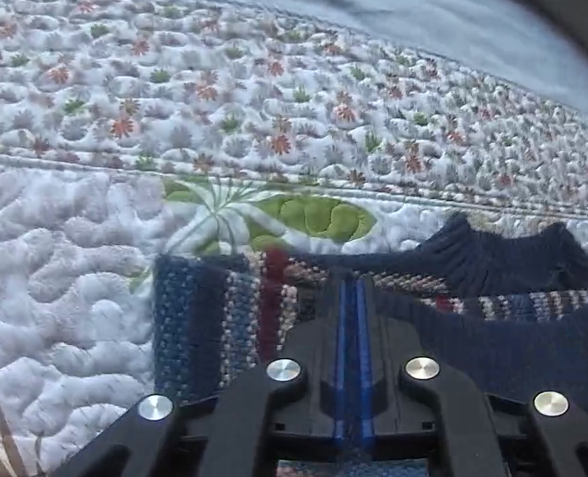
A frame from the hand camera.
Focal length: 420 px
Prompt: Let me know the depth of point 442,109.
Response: around 13 inches

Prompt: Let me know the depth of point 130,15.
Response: around 10 inches

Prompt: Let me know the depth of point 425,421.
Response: around 3 inches

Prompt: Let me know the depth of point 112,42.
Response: around 9 inches

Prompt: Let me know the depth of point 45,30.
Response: around 9 inches

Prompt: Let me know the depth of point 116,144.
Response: around 9 inches

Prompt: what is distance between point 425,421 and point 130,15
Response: around 12 inches

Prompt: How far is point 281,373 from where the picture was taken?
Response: around 3 inches

